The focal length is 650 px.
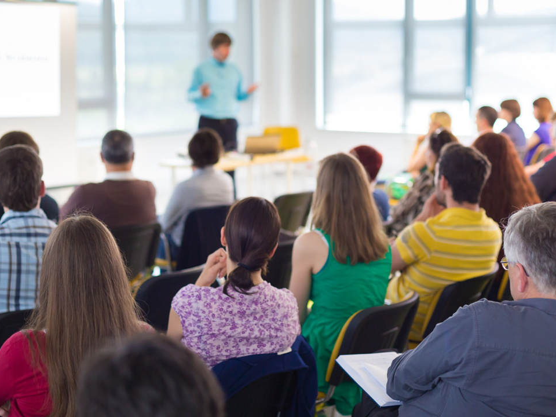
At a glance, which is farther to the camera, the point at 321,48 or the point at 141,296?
the point at 321,48

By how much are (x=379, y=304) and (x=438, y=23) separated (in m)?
7.68

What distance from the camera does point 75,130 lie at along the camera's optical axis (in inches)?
283

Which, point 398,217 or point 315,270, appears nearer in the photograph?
point 315,270

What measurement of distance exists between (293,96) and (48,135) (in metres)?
4.55

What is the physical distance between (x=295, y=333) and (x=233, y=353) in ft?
0.62

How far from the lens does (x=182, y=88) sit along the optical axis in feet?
29.5

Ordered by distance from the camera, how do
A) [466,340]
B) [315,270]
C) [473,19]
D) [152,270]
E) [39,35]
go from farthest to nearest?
[473,19] > [39,35] > [152,270] > [315,270] > [466,340]

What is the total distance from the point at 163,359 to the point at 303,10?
33.1 ft

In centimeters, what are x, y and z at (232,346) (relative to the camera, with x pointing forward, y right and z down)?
(176, -12, 37)

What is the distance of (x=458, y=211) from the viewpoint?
264 centimetres

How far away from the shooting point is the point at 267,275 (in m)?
2.99

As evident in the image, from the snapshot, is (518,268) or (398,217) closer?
(518,268)

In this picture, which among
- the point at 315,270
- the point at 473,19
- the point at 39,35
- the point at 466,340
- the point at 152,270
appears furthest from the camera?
the point at 473,19

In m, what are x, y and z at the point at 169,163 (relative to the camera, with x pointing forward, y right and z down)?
(6.42, -1.07, -0.44)

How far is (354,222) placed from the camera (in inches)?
97.2

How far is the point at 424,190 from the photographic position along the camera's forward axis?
3.97 metres

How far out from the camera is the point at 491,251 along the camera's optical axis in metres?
2.69

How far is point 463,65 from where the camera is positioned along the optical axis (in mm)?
9270

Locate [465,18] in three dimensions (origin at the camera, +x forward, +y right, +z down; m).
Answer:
(9.13, 2.63, -2.67)

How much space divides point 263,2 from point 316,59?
3.98 feet

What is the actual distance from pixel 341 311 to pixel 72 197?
5.42ft

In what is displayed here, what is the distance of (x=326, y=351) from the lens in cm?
245
